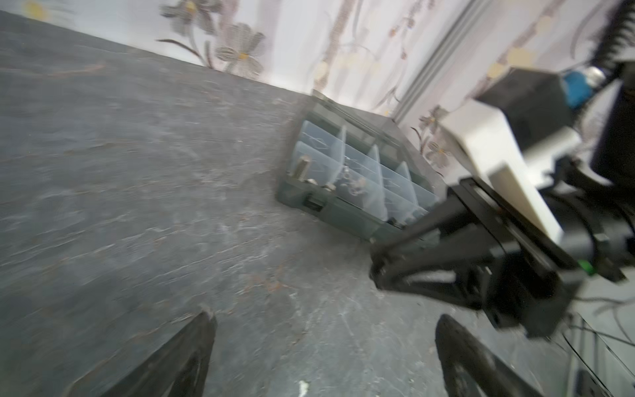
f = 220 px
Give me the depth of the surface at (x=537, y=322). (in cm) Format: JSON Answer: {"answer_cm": 13.3}
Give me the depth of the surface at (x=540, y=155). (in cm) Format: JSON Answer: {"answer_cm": 10.3}
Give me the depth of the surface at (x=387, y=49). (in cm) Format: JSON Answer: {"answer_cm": 63.5}
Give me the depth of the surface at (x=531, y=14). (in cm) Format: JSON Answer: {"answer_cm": 56.5}
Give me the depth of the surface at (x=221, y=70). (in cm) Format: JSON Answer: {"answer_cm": 46.1}
